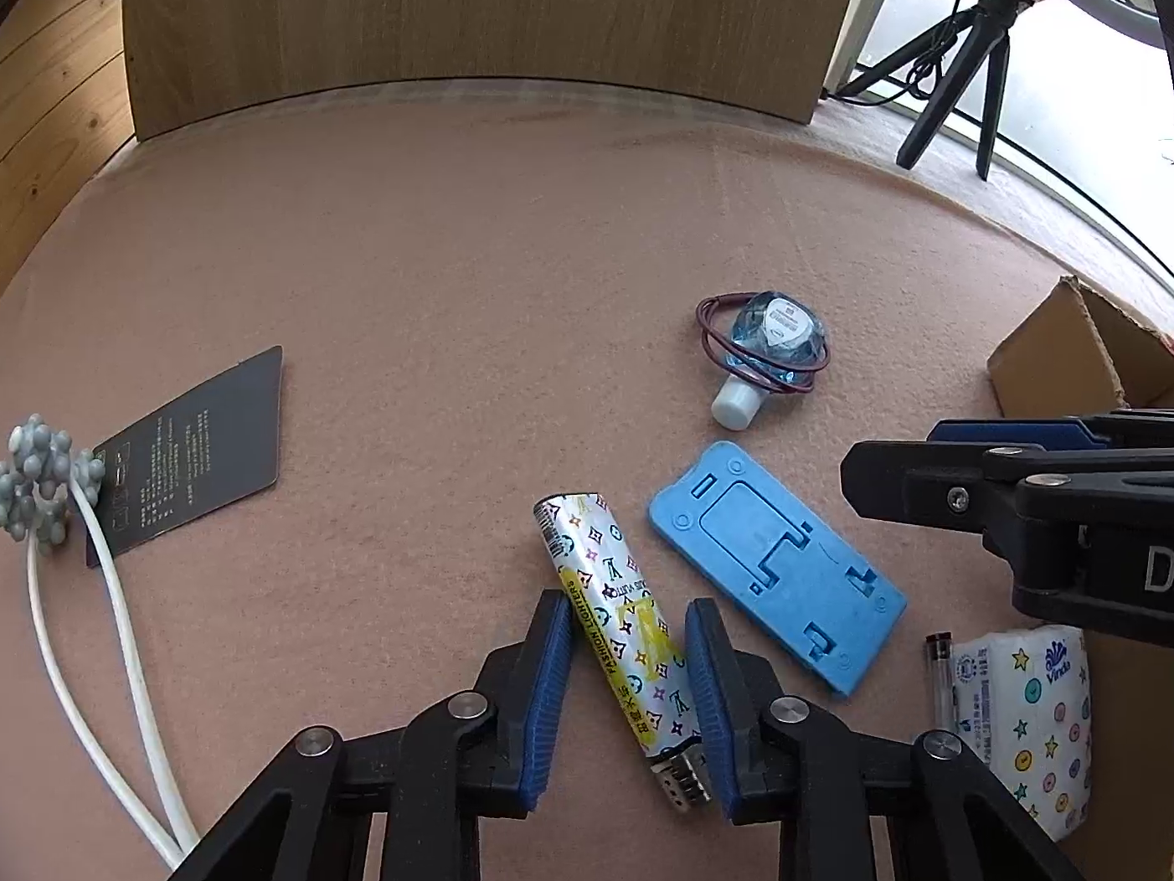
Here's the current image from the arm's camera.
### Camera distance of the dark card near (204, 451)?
125mm

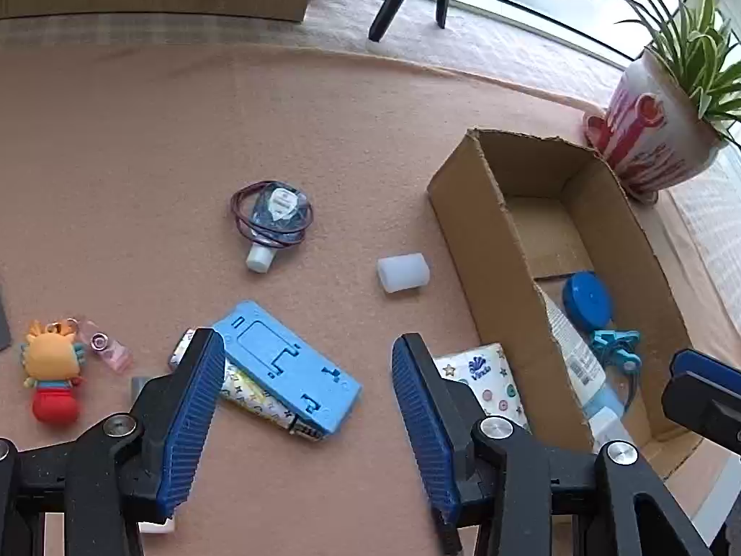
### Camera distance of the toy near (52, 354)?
169mm

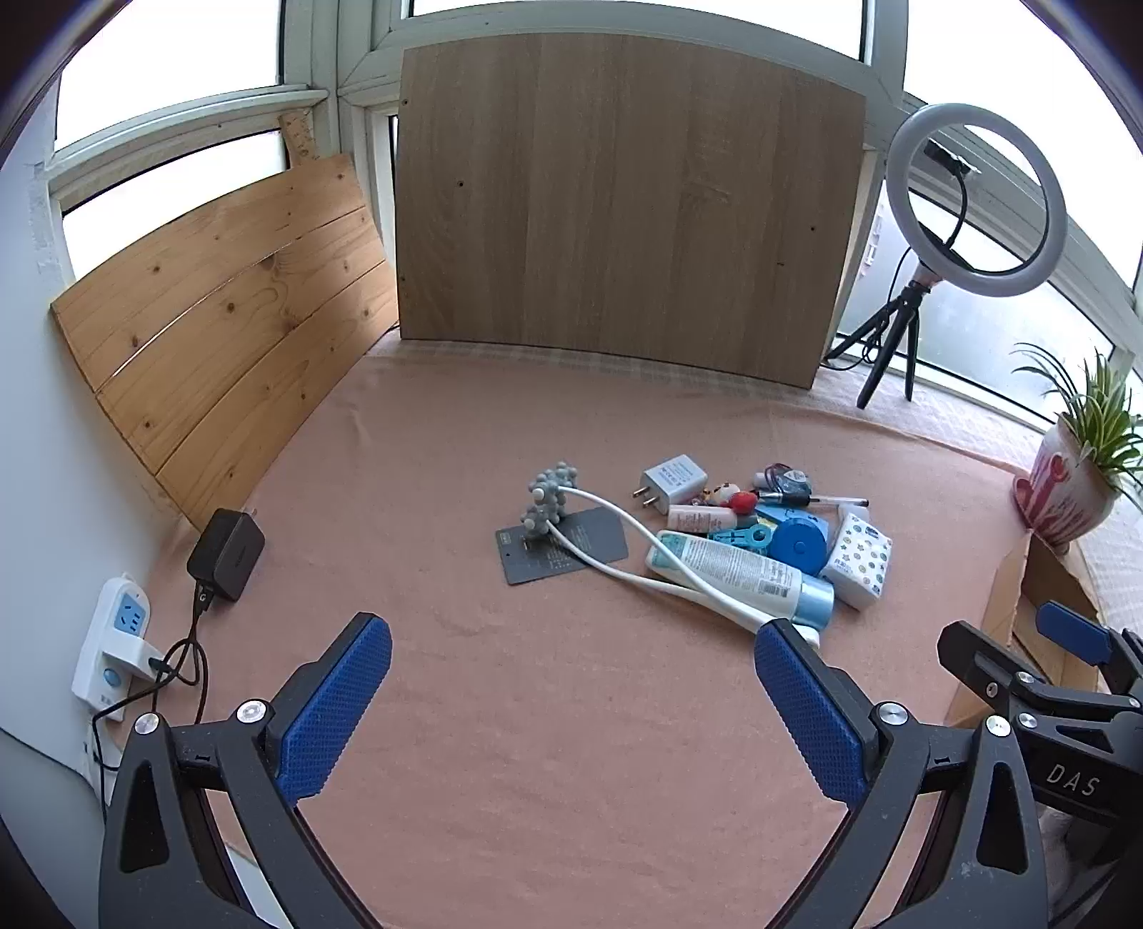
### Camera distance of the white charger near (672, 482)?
350mm

